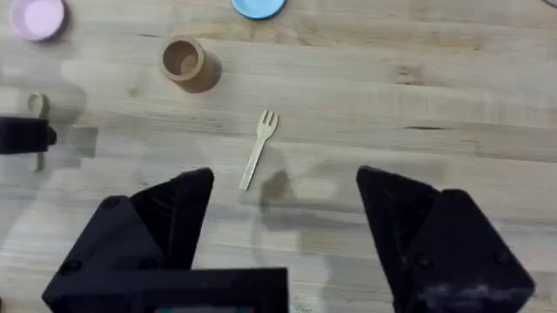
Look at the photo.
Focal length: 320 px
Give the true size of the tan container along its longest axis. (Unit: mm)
~79 mm
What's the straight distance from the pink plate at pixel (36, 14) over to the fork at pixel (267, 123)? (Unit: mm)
~372 mm
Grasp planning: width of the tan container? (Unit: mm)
~53 mm
